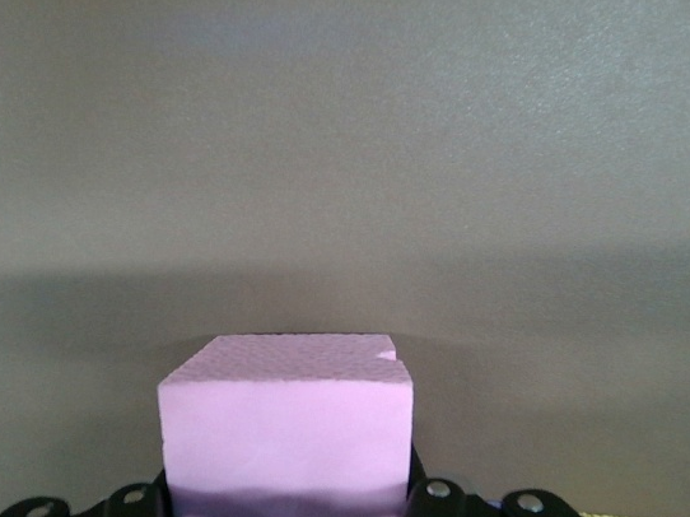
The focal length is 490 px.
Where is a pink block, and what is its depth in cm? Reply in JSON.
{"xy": [288, 425], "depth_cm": 11.0}
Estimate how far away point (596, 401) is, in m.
0.179
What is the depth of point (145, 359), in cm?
18.5
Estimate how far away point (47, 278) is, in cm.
18.3
